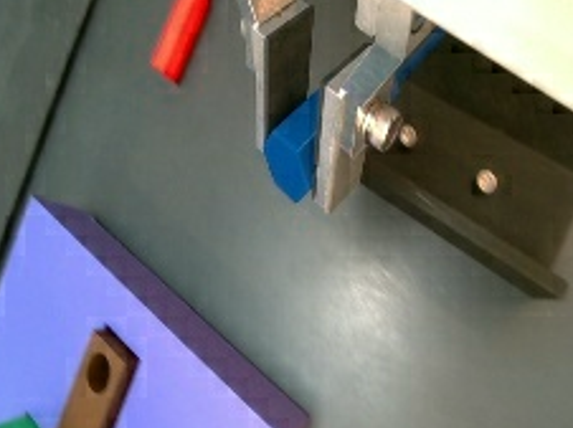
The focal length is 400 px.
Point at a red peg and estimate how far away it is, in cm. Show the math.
Location: (183, 24)
Endpoints: (177, 2), (207, 14)
Size in the image = √((207 − 177)² + (14 − 2)²) = 32 px
Physical size ≈ 2.4 cm
Distance from the camera = focal length × physical size / size in the image = 400 × 2.4 / 32 = 30.0 cm
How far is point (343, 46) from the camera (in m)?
0.281
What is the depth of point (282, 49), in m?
0.137
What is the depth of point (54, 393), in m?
0.272
